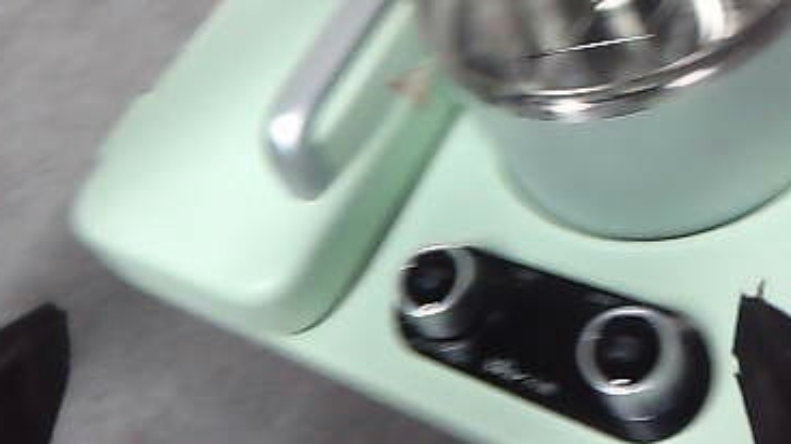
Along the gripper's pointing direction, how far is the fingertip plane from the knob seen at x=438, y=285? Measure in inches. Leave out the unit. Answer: 8.9
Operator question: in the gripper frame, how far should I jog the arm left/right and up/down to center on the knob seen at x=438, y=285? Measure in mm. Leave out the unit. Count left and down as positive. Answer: [-14, 134]
